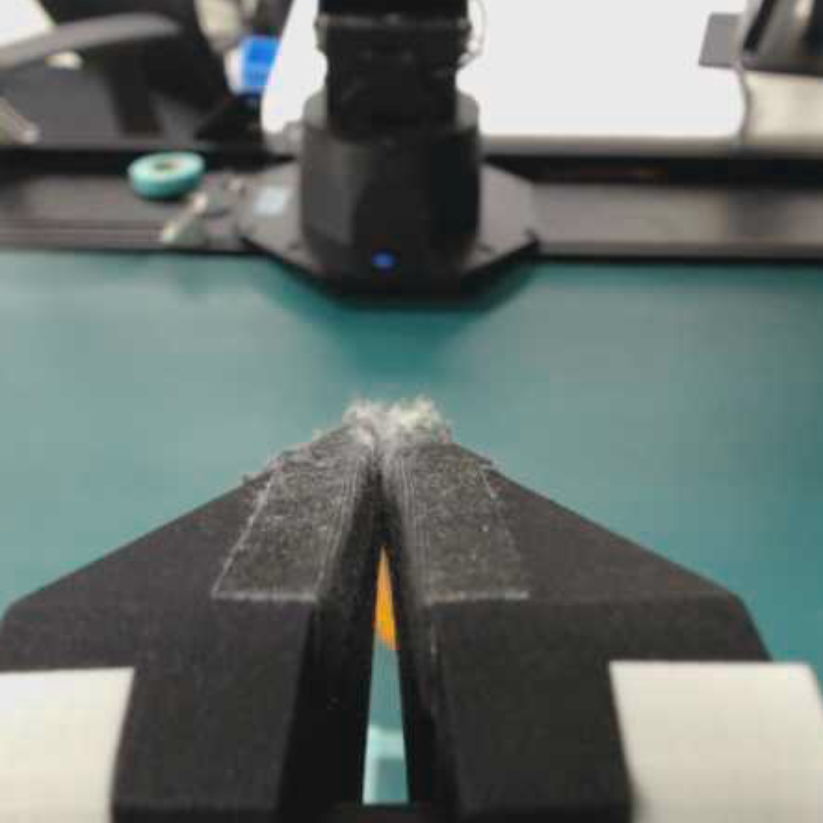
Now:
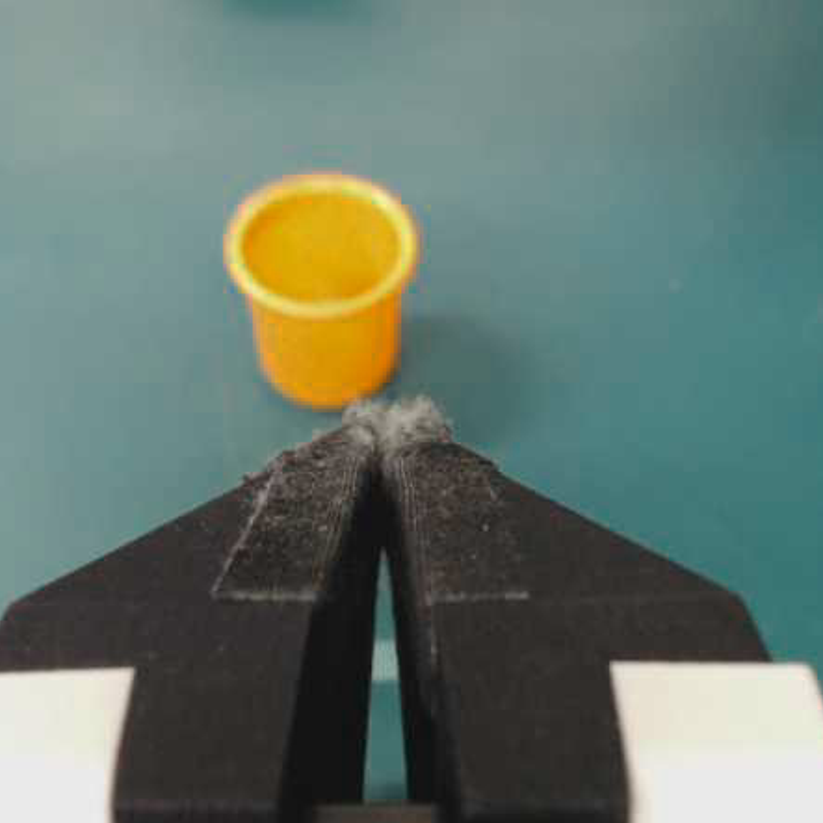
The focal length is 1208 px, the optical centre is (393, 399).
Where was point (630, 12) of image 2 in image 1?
[667, 394]
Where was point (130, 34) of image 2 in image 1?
[277, 388]
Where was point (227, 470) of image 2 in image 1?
hidden
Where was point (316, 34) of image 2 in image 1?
[420, 396]
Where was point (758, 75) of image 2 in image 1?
[770, 442]
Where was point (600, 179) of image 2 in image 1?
[643, 507]
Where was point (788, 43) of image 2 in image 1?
[793, 421]
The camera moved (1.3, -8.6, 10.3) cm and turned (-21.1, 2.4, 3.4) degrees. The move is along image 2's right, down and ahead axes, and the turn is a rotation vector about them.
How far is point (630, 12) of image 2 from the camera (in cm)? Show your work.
In image 1: (667, 394)
Lens distortion: small
With the camera's turn undone = (667, 394) rotated by (21.1, -2.4, -3.4) degrees = (618, -87)
Shift in y = -87 − 12 = -99 px
Pixels from centre = -87 − 399 = -486 px
Depth = (focal length × move down − pixels from centre × move ahead) ÷ shift = (1208 × (-8.6) − (-486) × 10.3) ÷ (-99) = (-10388.8 − (-5005.8)) ÷ (-99) = -5383 ÷ (-99) = 54.4 cm
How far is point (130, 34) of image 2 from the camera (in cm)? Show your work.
In image 1: (277, 388)
Lens distortion: small
With the camera's turn undone = (277, 388) rotated by (21.1, -2.4, -3.4) degrees = (200, -71)
Shift in y = -71 − 34 = -105 px
Pixels from centre = -71 − 399 = -470 px
Depth = (focal length × move down − pixels from centre × move ahead) ÷ shift = (1208 × (-8.6) − (-470) × 10.3) ÷ (-105) = (-10388.8 − (-4841)) ÷ (-105) = -5547.8 ÷ (-105) = 52.8 cm
